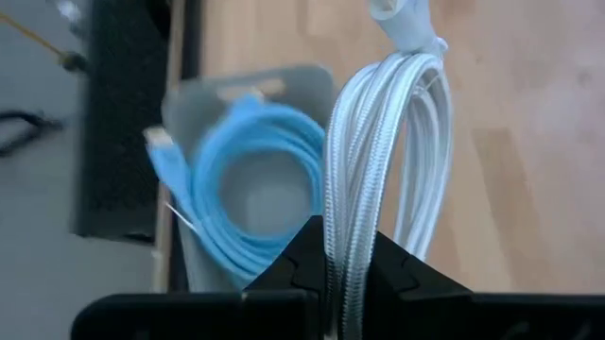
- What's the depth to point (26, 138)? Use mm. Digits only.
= 1139
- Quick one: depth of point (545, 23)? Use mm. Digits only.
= 402
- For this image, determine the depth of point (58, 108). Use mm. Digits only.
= 1176
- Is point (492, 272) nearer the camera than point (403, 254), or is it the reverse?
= point (403, 254)
